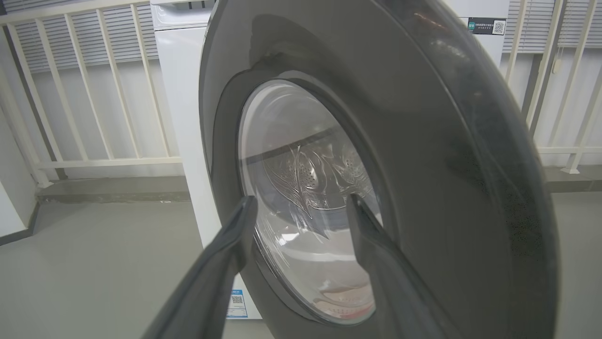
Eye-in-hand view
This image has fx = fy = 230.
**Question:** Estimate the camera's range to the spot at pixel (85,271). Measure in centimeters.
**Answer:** Approx. 78.8 centimetres

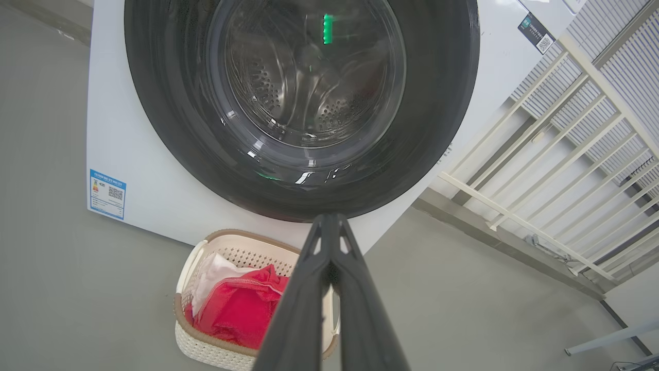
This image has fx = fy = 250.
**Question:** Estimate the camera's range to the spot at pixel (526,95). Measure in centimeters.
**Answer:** Approx. 126.5 centimetres

